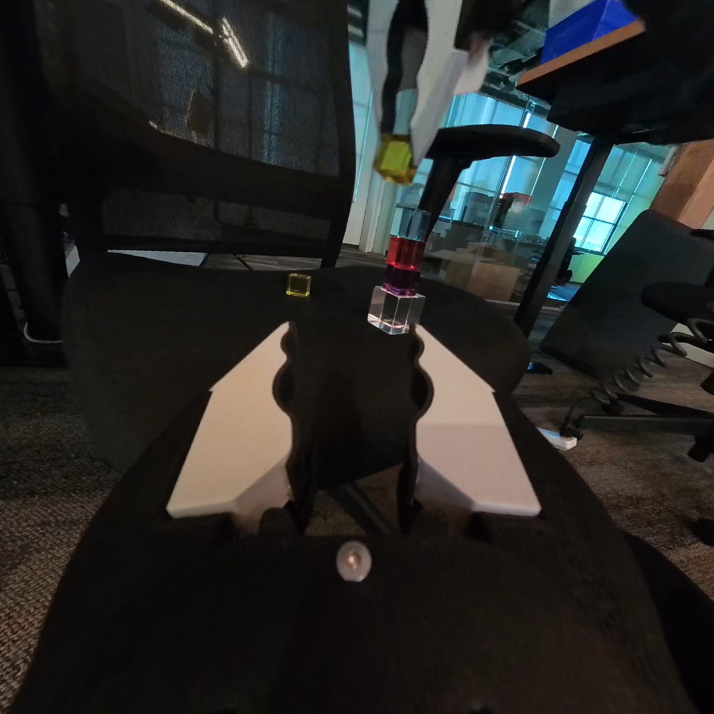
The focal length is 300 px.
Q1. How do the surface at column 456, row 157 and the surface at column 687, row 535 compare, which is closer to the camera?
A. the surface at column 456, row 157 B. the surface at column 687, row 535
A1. A

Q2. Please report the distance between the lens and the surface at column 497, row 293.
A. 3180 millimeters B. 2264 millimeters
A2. A

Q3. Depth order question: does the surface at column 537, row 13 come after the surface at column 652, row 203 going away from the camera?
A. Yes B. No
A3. A

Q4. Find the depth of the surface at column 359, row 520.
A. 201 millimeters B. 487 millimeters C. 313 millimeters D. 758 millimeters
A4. B

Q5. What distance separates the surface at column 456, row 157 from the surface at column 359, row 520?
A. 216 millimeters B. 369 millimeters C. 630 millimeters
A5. C

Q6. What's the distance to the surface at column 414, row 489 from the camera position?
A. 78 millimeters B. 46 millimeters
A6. A

